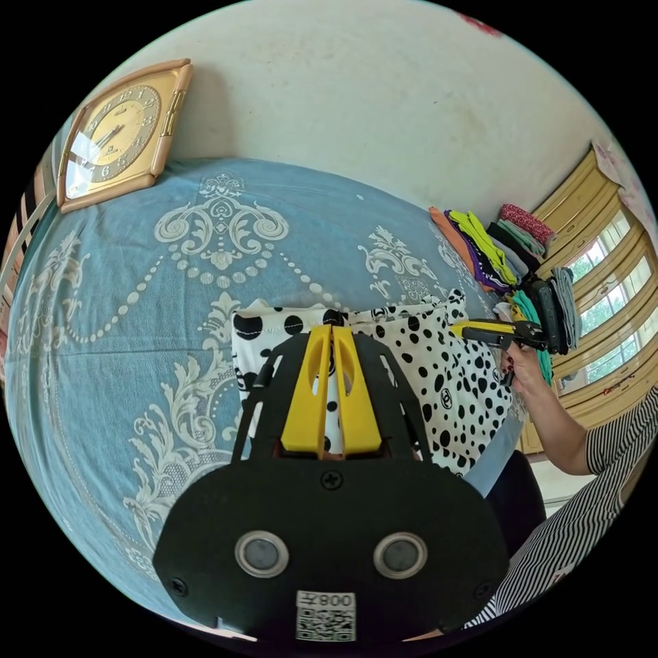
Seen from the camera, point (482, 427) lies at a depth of 14.1 inches.
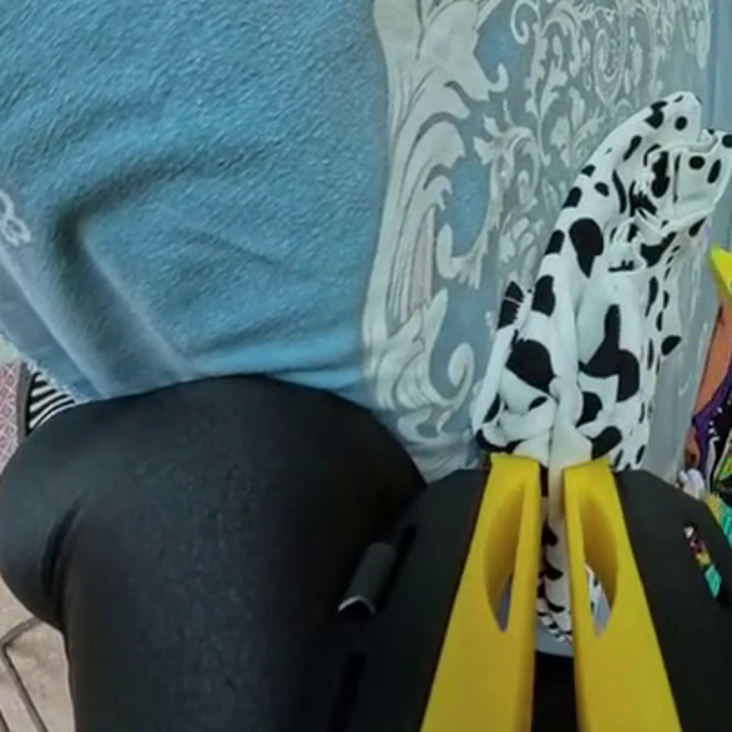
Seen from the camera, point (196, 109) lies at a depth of 5.0 inches.
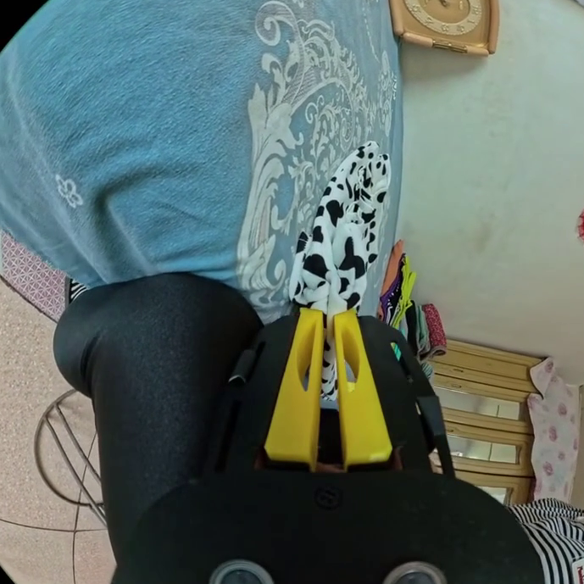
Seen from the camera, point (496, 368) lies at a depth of 73.3 inches.
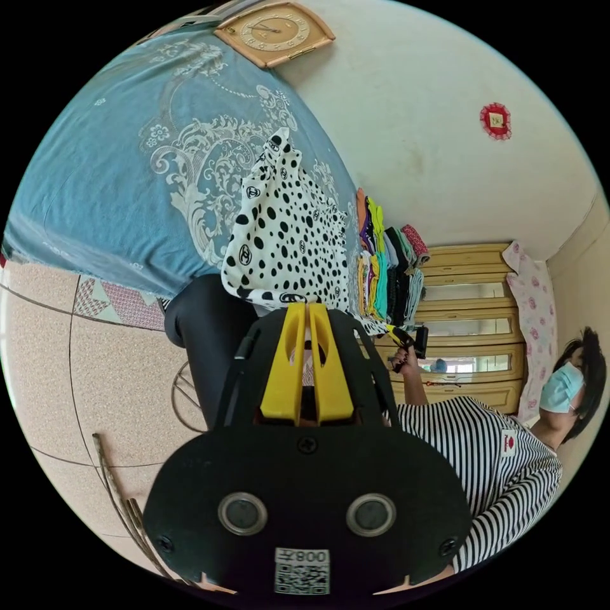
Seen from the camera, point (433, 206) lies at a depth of 55.1 inches.
